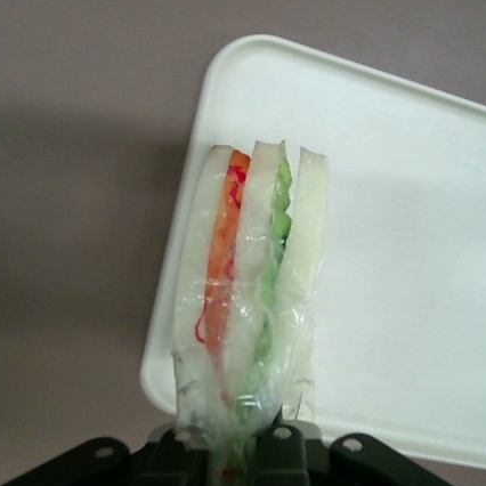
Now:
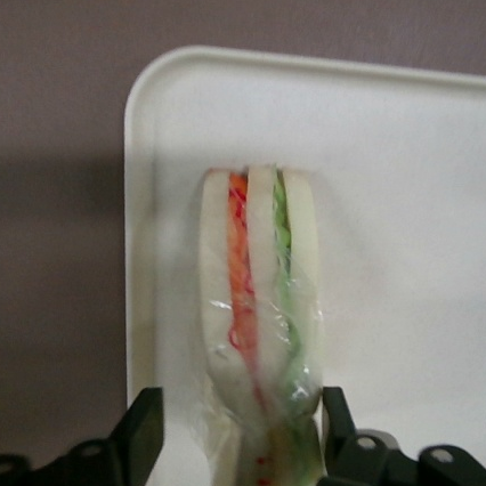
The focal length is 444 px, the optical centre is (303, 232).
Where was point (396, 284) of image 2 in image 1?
[377, 243]
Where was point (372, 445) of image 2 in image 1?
on the gripper
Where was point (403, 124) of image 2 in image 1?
[406, 124]
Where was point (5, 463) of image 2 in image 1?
on the gripper
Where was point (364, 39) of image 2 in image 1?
[390, 55]
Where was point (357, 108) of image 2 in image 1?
[375, 105]
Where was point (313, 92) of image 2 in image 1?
[345, 86]
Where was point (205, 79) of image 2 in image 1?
[269, 60]
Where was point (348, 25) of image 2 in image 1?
[381, 42]
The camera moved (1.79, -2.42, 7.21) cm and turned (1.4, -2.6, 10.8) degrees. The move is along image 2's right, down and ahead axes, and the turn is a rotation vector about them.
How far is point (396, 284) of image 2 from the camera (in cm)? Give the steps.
Same point in image 1: (377, 243)
Lens distortion: small
Corrected for the turn = (377, 243) rotated by (-1.4, 2.6, -10.8) degrees = (400, 238)
Parallax in y = 238 - 284 = -46 px
Pixels from centre = 238 - 232 = 6 px
Depth = (focal length * move down - pixels from centre * move ahead) / parallax = (444 * (-2.42) - 6 * 7.21) / (-46) = (-1074.48 - 43.26) / (-46) = -1117.74 / (-46) = 24.3 cm
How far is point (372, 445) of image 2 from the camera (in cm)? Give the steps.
Same point in image 1: it moves with the camera, so can't triangulate
Depth ≈ 11.2 cm
